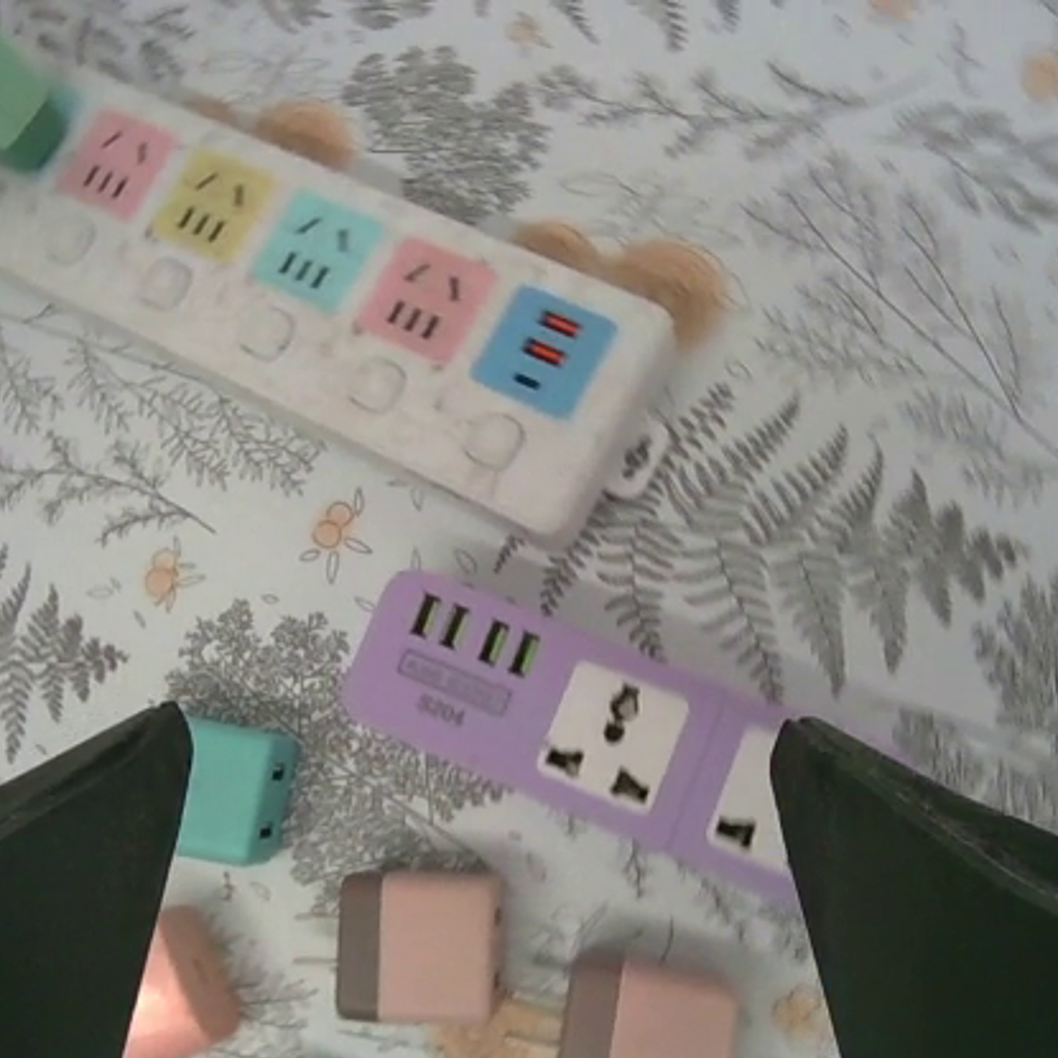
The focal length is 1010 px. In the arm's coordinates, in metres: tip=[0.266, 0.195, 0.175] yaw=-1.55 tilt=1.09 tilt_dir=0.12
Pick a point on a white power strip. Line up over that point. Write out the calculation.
White power strip: pixel (493, 370)
Going straight down, the gripper lands at: (578, 778)
Gap right in the picture ~ -0.023 m
Gap up in the picture ~ 0.121 m
Picture right, in the arm's axes = (cos(yaw), sin(yaw)) = (cos(-1.55), sin(-1.55)) = (0.021, -1.000)
Picture up, in the arm's axes = (-sin(yaw), cos(yaw)) = (1.000, 0.021)
Move = gap right * picture right + gap up * picture up = -0.023 * (0.021, -1.000) + 0.121 * (1.000, 0.021) = (0.121, 0.026) m
Target = tip + move = (0.266, 0.195) + (0.121, 0.026) = (0.387, 0.221) m
Length of the move = sqrt(0.121**2 + 0.026**2) = 0.124 m
Already lined up (within 0.02 m)? 0.124 >= 0.02, so no
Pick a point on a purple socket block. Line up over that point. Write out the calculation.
Purple socket block: pixel (554, 712)
Going straight down, the gripper lands at: (578, 778)
Gap right in the picture ~ -0.007 m
Gap up in the picture ~ 0.018 m
Picture right, in the arm's axes = (cos(yaw), sin(yaw)) = (cos(-1.55), sin(-1.55)) = (0.021, -1.000)
Picture up, in the arm's axes = (-sin(yaw), cos(yaw)) = (1.000, 0.021)
Move = gap right * picture right + gap up * picture up = -0.007 * (0.021, -1.000) + 0.018 * (1.000, 0.021) = (0.018, 0.007) m
Target = tip + move = (0.266, 0.195) + (0.018, 0.007) = (0.284, 0.202) m
Length of the move = sqrt(0.018**2 + 0.007**2) = 0.019 m
Already lined up (within 0.02 m)? 0.019 < 0.02, so yes
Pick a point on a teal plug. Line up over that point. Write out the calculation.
Teal plug: pixel (243, 771)
Going straight down, the gripper lands at: (578, 778)
Gap right in the picture ~ -0.100 m
Gap up in the picture ~ 0.002 m
Picture right, in the arm's axes = (cos(yaw), sin(yaw)) = (cos(-1.55), sin(-1.55)) = (0.021, -1.000)
Picture up, in the arm's axes = (-sin(yaw), cos(yaw)) = (1.000, 0.021)
Move = gap right * picture right + gap up * picture up = -0.100 * (0.021, -1.000) + 0.002 * (1.000, 0.021) = (0.000, 0.100) m
Target = tip + move = (0.266, 0.195) + (0.000, 0.100) = (0.266, 0.295) m
Length of the move = sqrt(0.000**2 + 0.100**2) = 0.100 m
Already lined up (within 0.02 m)? 0.100 >= 0.02, so no
